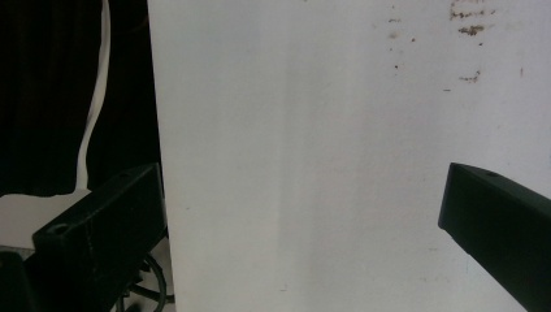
How far is the spot at x=525, y=199 from me, looking through this camera in meters?
Answer: Maybe 0.069 metres.
How far away does the spot at x=320, y=206 sit from the point where this was shot in meters?
Answer: 0.229 metres or so.
Please tell me the depth of the spot at x=407, y=255 as seen from the camera. Answer in meters.
Answer: About 0.230 metres.
